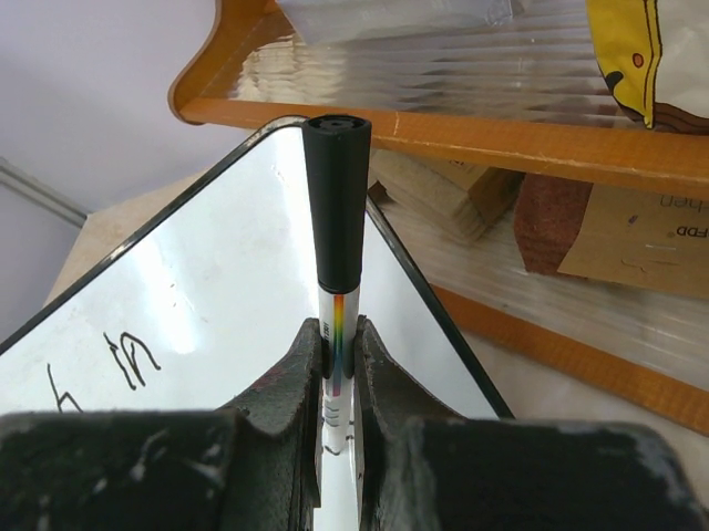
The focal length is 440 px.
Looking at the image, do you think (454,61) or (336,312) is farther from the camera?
(454,61)

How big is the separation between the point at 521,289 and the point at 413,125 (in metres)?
0.157

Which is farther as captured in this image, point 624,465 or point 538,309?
point 538,309

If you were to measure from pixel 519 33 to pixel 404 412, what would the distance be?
218 millimetres

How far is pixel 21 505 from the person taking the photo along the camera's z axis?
30 millimetres

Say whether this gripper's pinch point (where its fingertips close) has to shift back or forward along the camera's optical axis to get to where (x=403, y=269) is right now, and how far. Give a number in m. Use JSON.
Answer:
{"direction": "forward", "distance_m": 0.051}

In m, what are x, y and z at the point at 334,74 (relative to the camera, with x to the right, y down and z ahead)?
(-0.015, -0.144, 0.319)

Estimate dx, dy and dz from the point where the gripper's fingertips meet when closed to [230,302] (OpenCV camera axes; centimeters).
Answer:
(-6.0, -0.3, 7.4)

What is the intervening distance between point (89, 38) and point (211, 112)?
0.915 feet

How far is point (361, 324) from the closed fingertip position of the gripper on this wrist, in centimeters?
1.3

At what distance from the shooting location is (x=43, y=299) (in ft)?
2.455

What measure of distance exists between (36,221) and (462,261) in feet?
2.545

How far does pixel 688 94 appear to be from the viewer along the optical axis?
13.0cm

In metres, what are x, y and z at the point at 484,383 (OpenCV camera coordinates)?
(0.058, 0.051, 0.192)

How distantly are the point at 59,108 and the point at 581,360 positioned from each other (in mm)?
696

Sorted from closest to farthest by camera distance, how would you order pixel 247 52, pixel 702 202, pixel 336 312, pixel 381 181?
pixel 336 312 → pixel 702 202 → pixel 381 181 → pixel 247 52

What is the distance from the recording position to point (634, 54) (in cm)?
13.7

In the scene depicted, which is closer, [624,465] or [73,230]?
[624,465]

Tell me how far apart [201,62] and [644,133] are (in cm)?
34.8

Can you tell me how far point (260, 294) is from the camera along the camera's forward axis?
218mm

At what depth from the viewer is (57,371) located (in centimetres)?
25.9

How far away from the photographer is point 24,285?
28.66 inches

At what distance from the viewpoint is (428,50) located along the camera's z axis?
0.263 metres

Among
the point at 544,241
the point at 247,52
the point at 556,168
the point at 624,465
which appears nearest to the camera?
the point at 624,465

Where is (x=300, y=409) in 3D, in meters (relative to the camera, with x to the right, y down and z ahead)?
(-0.010, 0.025, 0.077)

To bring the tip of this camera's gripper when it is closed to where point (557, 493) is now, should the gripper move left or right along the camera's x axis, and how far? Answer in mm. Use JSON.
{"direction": "right", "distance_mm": 18}

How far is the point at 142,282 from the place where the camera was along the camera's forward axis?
0.788 ft
